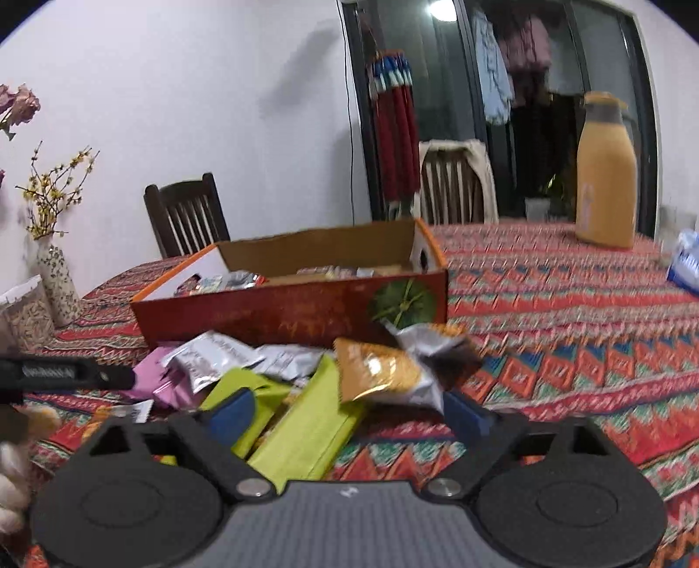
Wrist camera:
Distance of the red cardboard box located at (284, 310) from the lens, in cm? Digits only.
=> 28.1
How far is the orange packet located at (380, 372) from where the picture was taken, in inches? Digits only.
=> 7.8
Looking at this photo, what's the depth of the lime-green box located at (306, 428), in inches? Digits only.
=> 6.8
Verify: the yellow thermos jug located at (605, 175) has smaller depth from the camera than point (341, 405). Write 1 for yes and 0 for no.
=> 0
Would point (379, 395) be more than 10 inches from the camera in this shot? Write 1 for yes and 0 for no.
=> 0
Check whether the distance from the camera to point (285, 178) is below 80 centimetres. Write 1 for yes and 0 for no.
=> 0
